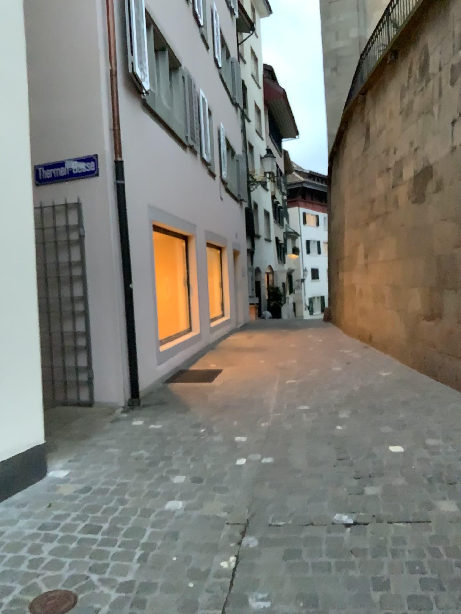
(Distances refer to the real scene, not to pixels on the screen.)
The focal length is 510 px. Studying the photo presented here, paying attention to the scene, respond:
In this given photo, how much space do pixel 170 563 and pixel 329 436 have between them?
1.91 meters

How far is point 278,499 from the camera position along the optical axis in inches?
117

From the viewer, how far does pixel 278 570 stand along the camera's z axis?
7.46 ft

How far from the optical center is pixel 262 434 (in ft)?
13.6

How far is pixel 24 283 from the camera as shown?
320 cm

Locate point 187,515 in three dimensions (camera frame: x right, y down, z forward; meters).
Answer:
(-0.23, 1.18, 2.82)

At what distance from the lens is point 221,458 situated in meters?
3.66

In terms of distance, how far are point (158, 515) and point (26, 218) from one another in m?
1.94

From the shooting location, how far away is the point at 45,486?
3.16 meters

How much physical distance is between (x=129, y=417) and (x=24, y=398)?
1.68m

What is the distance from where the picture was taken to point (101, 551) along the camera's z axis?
2.46 meters

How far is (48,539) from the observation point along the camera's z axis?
101 inches

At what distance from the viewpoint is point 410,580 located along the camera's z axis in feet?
7.02

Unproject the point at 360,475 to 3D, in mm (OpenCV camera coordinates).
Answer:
(814, 1088, 3205)

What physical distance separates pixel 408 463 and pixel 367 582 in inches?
52.1

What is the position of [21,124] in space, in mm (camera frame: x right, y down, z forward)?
(-1303, -1102, 3227)

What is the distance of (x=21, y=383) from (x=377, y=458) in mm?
2356
